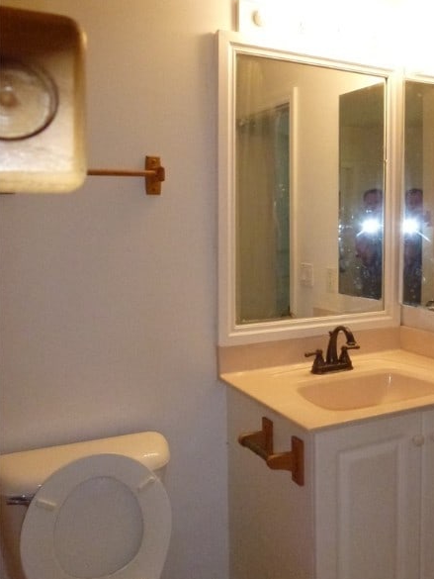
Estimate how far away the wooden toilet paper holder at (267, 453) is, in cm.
158.1
